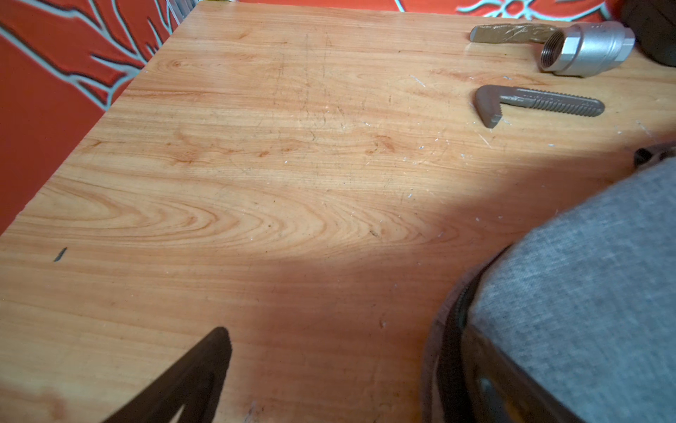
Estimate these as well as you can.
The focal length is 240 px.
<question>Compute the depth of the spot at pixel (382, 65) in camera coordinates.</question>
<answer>It's 0.283 m away.</answer>
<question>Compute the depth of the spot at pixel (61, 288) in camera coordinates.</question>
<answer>It's 0.164 m away.</answer>
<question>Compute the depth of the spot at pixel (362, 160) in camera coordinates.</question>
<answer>It's 0.212 m away.</answer>
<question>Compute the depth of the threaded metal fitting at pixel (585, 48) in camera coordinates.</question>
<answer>It's 0.242 m away.</answer>
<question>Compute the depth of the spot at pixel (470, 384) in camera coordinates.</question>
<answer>It's 0.087 m away.</answer>
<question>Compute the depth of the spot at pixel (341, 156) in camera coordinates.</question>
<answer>It's 0.215 m away.</answer>
